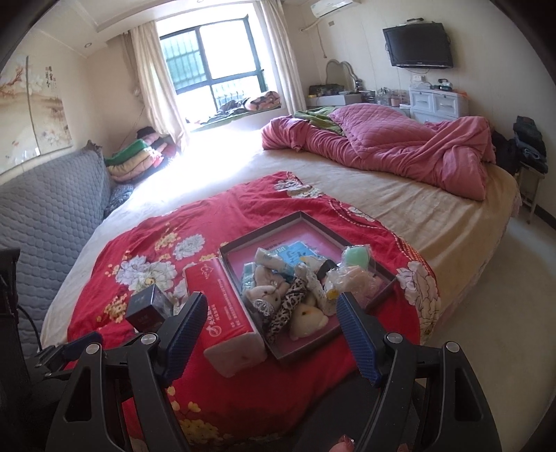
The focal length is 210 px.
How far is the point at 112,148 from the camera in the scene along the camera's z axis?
2.028m

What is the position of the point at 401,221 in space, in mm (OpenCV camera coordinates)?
(310, -40, 455)

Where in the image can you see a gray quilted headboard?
(45, 216)

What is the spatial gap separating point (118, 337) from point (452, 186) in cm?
98.7

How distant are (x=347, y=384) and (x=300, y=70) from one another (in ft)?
12.052

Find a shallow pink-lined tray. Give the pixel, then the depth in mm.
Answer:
[313, 226], 507 mm

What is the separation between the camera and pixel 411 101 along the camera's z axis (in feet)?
4.691

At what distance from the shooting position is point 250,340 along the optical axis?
0.243m

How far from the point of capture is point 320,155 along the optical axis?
0.980 metres

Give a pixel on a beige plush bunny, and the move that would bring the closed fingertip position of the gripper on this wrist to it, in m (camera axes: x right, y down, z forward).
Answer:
(268,294), offset (-0.009, 0.043, 0.168)

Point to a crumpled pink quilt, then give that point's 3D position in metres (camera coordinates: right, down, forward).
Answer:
(400, 150), at (0.467, -0.325, 0.646)

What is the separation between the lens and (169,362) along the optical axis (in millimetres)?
65

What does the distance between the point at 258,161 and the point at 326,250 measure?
33.13 inches

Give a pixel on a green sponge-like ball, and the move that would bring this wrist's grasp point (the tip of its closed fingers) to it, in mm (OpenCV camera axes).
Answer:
[358,257], offset (136, -5, 201)

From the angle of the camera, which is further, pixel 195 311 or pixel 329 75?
pixel 329 75

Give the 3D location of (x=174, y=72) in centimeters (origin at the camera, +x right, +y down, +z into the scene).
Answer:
(-163.9, -274.6, 248.2)

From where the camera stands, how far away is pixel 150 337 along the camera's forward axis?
72 millimetres

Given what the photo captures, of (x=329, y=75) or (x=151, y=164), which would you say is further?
(x=329, y=75)

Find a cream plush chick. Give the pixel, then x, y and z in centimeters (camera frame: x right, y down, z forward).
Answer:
[308, 318], at (4.8, 11.2, 28.3)

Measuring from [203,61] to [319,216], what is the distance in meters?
3.781

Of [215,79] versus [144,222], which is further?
[215,79]

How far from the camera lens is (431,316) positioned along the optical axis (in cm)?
29.3

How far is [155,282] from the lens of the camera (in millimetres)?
485
